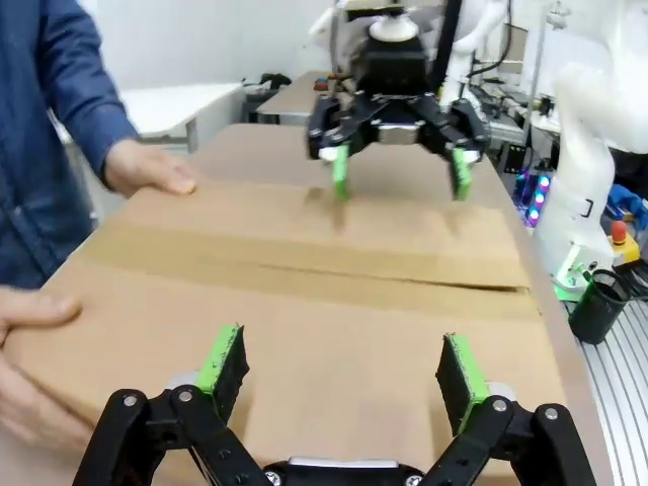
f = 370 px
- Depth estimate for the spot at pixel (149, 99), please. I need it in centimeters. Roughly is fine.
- 115 cm
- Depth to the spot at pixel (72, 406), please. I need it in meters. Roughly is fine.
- 0.15 m
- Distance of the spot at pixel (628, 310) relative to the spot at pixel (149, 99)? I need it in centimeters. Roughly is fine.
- 152 cm
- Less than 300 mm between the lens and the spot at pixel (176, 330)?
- yes
